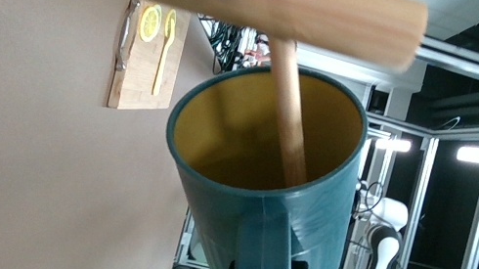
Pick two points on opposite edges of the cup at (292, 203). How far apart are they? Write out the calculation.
Actual size: about 6.7 cm
Edges: (197, 235), (356, 182)
Apparent size = sqrt((356 - 197)^2 + (235 - 182)^2) = 168 px
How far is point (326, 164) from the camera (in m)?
0.179
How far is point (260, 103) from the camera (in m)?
0.171
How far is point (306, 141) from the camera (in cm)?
18.1
